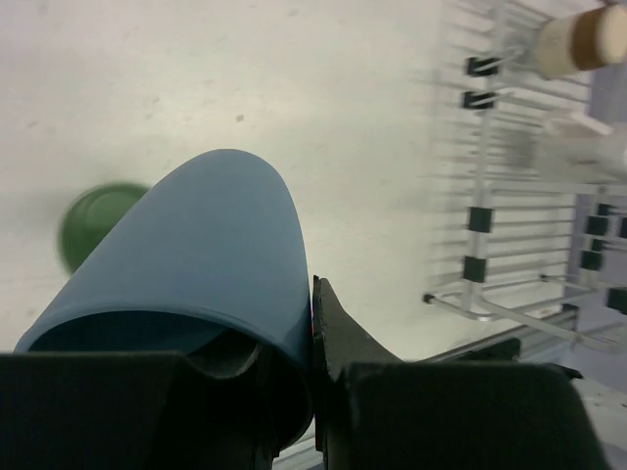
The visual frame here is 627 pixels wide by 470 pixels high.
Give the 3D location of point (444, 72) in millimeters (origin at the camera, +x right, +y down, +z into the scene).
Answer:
(163, -217, 497)

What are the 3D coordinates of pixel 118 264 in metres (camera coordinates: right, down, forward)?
(-0.050, 0.007, 0.094)

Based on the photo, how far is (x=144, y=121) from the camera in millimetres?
335

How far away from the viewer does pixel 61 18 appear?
0.292 meters

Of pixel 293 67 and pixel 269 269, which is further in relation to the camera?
pixel 293 67

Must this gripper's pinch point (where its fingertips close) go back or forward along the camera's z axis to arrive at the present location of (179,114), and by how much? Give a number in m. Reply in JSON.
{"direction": "forward", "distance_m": 0.200}

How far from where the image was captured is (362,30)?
427 mm

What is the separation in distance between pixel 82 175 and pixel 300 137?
0.210 metres

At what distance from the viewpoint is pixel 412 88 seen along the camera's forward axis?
477 mm

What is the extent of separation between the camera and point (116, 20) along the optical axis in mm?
310

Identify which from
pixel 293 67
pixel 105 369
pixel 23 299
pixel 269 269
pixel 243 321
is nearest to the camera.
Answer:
pixel 105 369

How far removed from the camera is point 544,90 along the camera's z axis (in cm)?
60.8

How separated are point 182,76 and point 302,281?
0.978ft

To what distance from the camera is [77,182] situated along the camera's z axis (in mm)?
318

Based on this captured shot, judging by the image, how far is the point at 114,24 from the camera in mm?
310

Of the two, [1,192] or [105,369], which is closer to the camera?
[105,369]

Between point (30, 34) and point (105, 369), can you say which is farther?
point (30, 34)

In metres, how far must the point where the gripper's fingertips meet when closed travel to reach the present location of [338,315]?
0.049

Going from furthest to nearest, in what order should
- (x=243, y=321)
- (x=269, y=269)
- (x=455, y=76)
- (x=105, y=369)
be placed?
(x=455, y=76)
(x=269, y=269)
(x=243, y=321)
(x=105, y=369)

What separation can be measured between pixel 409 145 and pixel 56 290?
41.4 cm

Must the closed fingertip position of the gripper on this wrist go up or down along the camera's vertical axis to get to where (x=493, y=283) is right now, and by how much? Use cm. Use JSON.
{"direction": "down", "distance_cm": 5.1}

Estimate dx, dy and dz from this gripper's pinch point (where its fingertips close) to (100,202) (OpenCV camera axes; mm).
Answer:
(-178, -55, 173)

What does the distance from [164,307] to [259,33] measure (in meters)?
0.360

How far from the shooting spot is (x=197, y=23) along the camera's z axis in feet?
1.117

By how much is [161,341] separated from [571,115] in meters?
0.554

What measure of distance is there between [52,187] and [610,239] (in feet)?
2.495

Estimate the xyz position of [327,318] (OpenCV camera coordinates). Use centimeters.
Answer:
(0.2, 2.1, 9.8)
